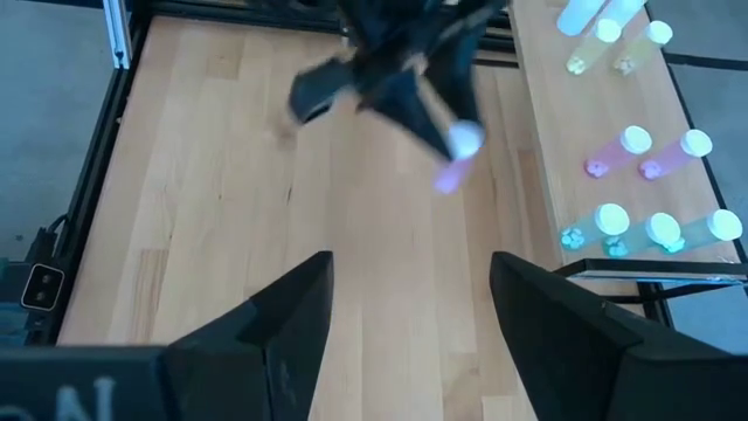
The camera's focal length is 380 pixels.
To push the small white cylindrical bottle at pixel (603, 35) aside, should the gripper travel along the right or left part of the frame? right
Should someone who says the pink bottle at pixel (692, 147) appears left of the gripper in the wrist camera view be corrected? yes
